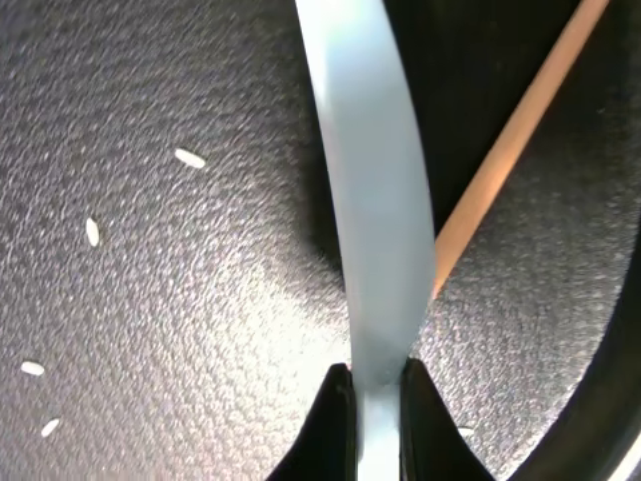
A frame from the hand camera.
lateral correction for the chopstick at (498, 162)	right
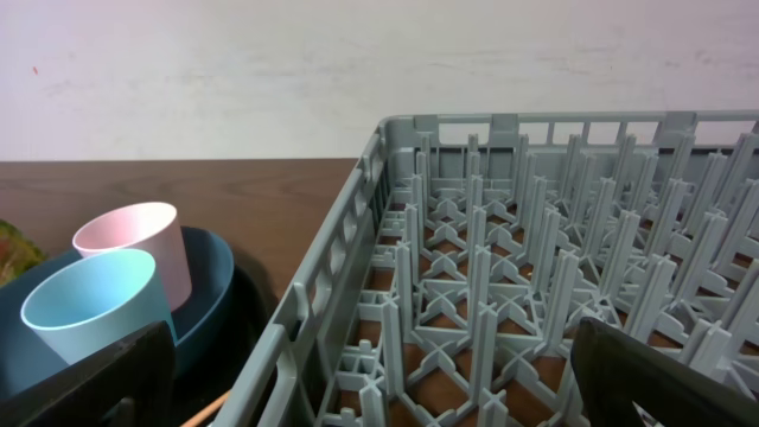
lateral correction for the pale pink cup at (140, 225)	left
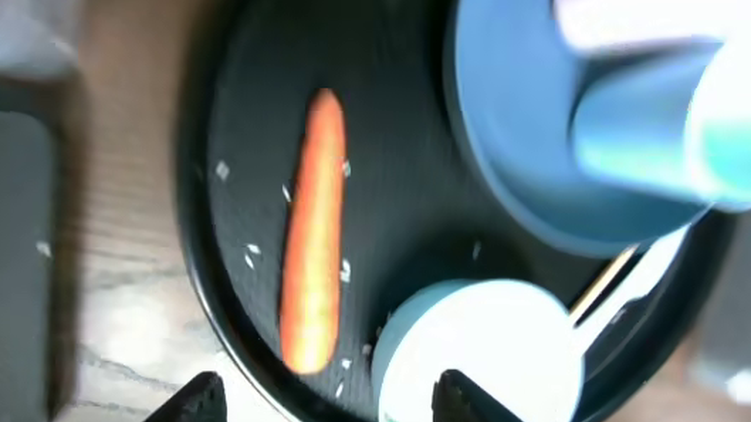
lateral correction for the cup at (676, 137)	right
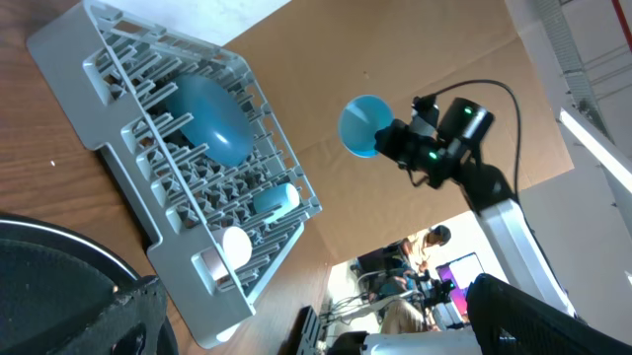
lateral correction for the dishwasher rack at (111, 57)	left
